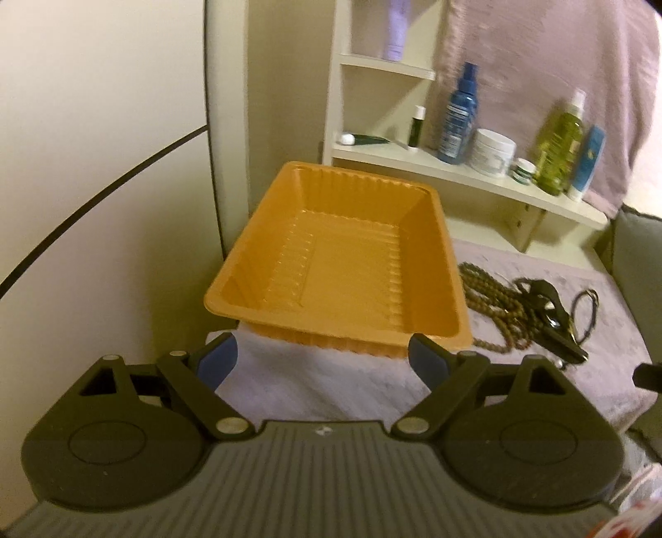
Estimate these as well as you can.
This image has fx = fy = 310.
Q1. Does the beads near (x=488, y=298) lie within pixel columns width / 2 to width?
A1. Yes

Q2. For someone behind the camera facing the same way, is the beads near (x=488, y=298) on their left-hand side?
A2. No

